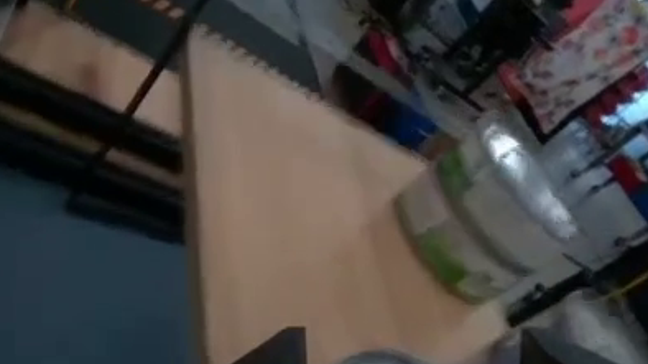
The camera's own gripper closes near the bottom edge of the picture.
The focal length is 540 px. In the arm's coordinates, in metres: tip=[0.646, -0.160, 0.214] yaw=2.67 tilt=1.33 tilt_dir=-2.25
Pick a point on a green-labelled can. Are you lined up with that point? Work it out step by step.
Green-labelled can: at (481, 208)
Spot straight below the gripper: below the image
Error right in the image ≈ 0.075 m
Error up in the image ≈ 0.148 m
Image right, in the arm's axes = (cos(yaw), sin(yaw)) = (cos(2.67), sin(2.67)) = (-0.891, 0.454)
Image up, in the arm's axes = (-sin(yaw), cos(yaw)) = (-0.454, -0.891)
Move = error right × image right + error up × image up = 0.075 × (-0.891, 0.454) + 0.148 × (-0.454, -0.891) = (-0.134, -0.098) m
New position = tip + move = (0.646, -0.160) + (-0.134, -0.098) = (0.512, -0.258) m
Distance to move = √((-0.134)² + (-0.098)²) = 0.166 m
Lined up (within 0.02 m)? 0.166 ≥ 0.02, so no
